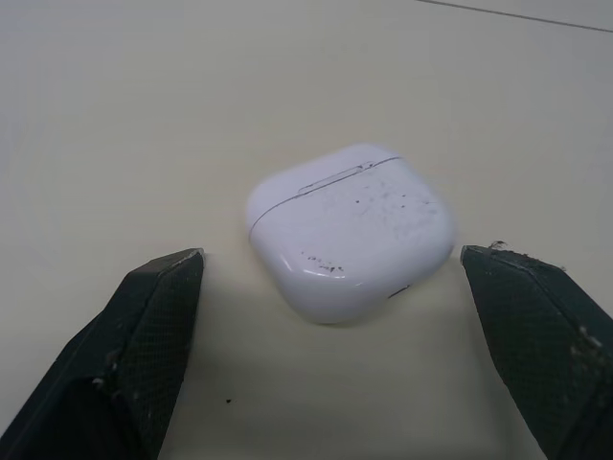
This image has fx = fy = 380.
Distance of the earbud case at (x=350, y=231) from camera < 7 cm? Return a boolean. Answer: False
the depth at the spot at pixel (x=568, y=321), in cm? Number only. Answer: 6.1
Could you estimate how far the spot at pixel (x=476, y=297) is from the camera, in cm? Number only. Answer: 8.7
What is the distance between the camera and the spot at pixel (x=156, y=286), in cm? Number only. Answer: 7.1
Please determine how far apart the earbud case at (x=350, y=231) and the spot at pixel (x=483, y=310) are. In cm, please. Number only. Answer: 3.5
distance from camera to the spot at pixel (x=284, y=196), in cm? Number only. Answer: 9.5
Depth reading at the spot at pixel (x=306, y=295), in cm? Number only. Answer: 8.4
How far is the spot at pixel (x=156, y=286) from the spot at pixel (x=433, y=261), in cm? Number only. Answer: 6.2
